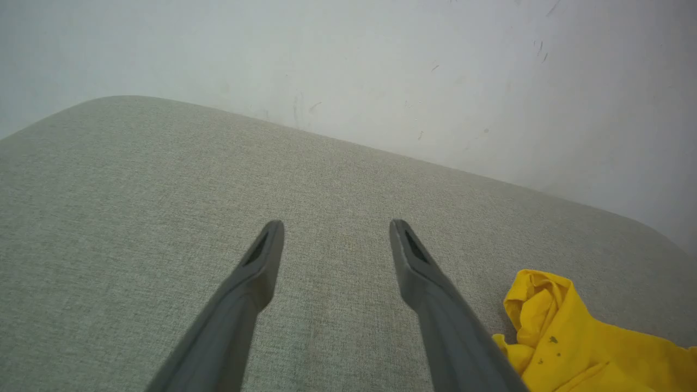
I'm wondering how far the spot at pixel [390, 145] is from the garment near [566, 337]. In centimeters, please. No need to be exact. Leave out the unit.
47
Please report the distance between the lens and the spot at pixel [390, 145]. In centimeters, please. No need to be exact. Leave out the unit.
59
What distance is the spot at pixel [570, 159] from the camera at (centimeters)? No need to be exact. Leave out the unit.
58
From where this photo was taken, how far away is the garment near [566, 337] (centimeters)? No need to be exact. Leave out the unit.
17
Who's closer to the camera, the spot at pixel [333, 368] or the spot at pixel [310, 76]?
spot at pixel [333, 368]
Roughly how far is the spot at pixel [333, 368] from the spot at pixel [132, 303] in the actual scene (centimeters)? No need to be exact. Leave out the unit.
13
